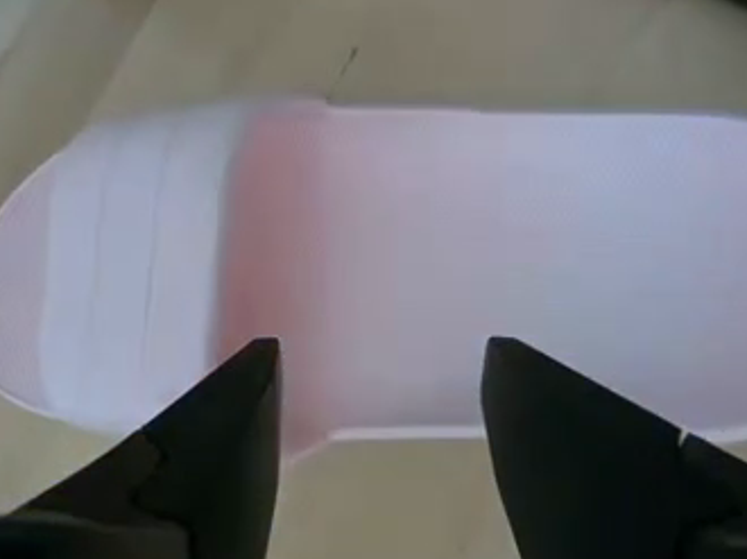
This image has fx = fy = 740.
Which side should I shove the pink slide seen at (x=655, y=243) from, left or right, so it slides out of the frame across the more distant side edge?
right
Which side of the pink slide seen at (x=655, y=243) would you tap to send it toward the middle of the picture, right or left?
right
